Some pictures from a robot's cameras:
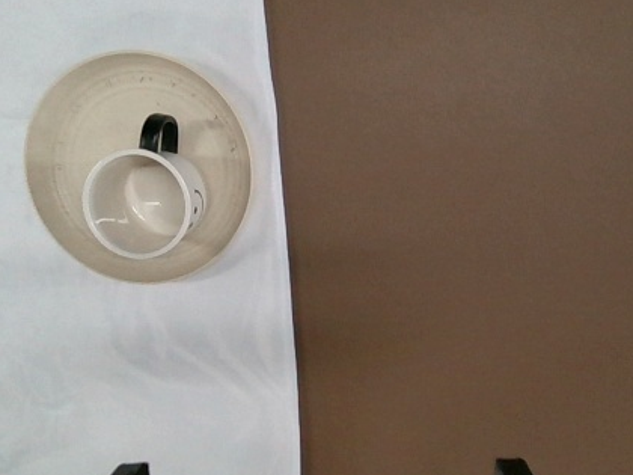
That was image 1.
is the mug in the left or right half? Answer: Left.
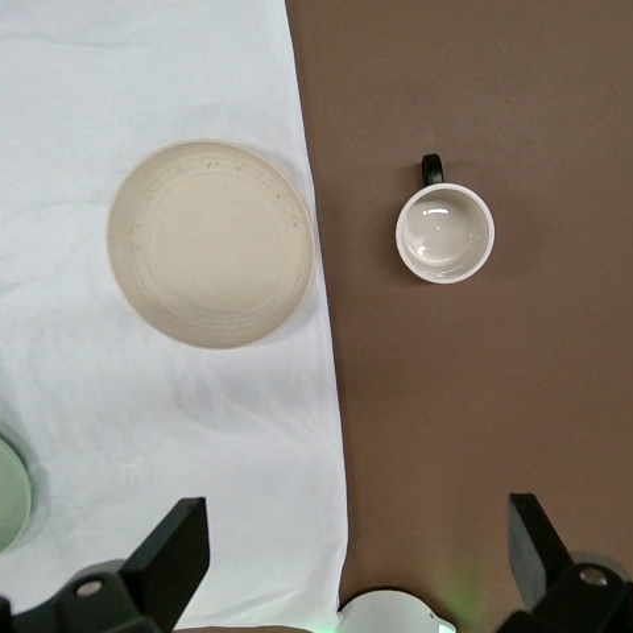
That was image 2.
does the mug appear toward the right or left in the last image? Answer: Right.
